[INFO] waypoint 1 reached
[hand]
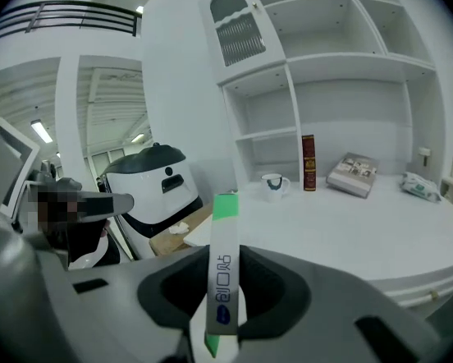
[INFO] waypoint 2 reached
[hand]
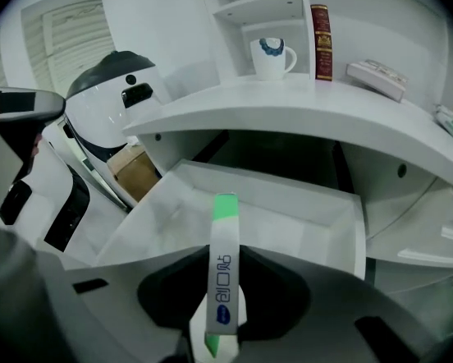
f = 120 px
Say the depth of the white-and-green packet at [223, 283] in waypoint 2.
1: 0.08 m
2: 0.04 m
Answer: 1
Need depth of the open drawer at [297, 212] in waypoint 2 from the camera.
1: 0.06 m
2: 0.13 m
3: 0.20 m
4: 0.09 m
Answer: 3
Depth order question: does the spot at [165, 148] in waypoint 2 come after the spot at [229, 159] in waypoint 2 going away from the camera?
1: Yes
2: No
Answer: 2
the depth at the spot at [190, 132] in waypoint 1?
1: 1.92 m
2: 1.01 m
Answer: 2
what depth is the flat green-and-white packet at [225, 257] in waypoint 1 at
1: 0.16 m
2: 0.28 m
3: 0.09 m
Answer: 3
